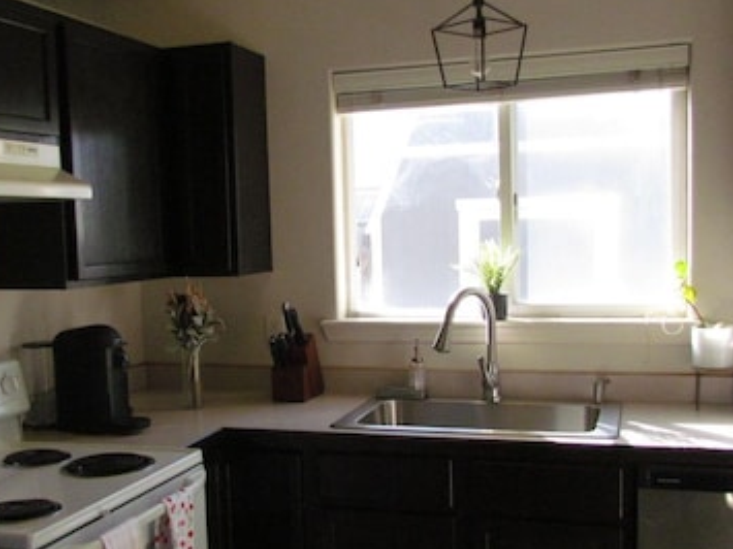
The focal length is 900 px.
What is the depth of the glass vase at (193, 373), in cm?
302.1
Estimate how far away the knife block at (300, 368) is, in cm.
306.6
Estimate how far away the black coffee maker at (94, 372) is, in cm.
267.4
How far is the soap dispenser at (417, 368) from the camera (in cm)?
303.7
